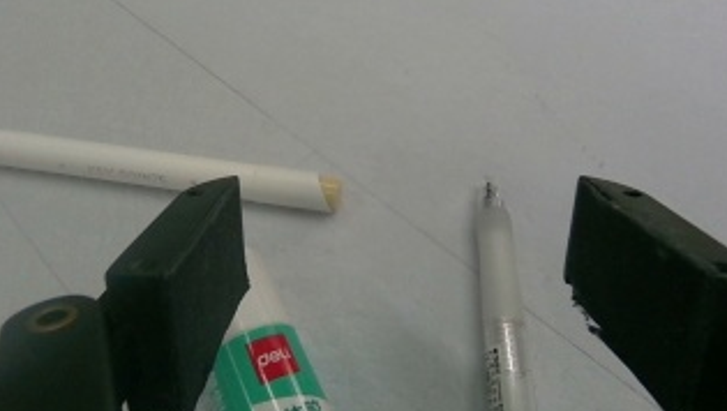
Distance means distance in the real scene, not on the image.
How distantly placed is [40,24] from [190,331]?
228 millimetres

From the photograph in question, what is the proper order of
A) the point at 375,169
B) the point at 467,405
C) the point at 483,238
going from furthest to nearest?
the point at 375,169
the point at 483,238
the point at 467,405

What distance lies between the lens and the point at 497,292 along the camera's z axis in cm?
15.0

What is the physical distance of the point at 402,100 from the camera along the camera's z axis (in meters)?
0.206

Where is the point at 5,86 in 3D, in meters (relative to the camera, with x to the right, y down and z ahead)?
(-0.150, -0.050, 0.205)

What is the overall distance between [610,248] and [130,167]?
0.486 ft

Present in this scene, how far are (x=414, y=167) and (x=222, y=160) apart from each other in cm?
6.9

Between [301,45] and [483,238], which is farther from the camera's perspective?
[301,45]

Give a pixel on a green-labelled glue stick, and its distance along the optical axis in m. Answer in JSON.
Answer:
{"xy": [285, 391], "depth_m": 0.113}

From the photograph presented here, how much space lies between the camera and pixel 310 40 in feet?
0.750

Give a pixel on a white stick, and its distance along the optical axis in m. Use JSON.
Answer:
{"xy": [132, 167], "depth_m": 0.168}

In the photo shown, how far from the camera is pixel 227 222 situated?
0.289 ft

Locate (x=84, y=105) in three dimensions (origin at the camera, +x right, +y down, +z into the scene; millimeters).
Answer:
(-113, -41, 200)

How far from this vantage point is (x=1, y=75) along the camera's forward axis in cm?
20.9

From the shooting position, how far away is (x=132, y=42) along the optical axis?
225 mm

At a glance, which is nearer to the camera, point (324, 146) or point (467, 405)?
point (467, 405)

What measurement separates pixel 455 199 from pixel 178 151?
10.4 cm

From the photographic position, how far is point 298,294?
0.506 ft

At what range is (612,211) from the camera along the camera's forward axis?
0.085 meters

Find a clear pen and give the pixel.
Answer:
[501, 331]
